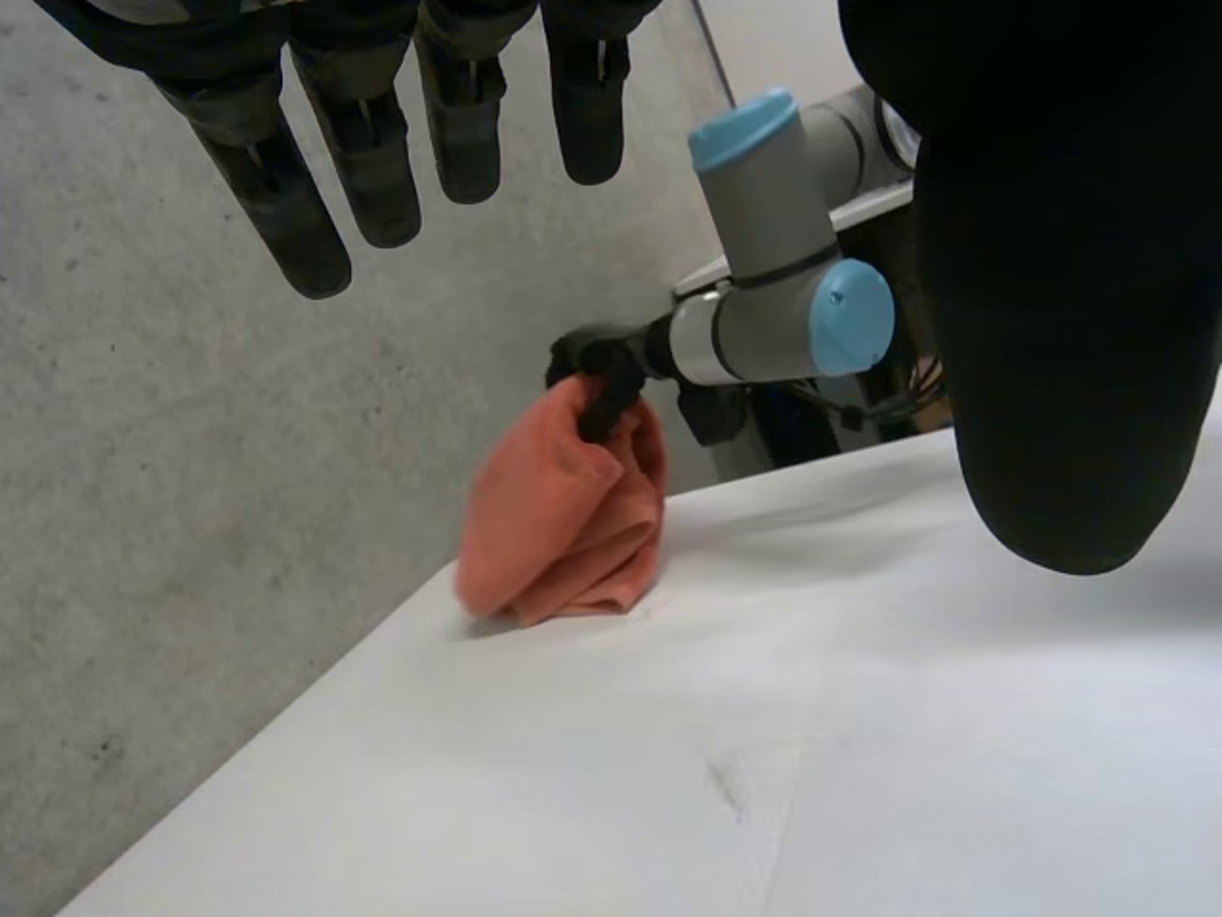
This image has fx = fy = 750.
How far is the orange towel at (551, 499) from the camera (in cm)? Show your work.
Physical size ≈ 15.9 cm
Endpoints: (474, 486), (662, 520)
Size in pixels = √((662 - 474)² + (520 - 486)²) = 191 px
Depth = focal length · physical size / size in pixels = 750 · 15.9 / 191 = 62.4 cm
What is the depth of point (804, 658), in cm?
43.7
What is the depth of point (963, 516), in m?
0.508
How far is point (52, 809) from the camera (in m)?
0.553
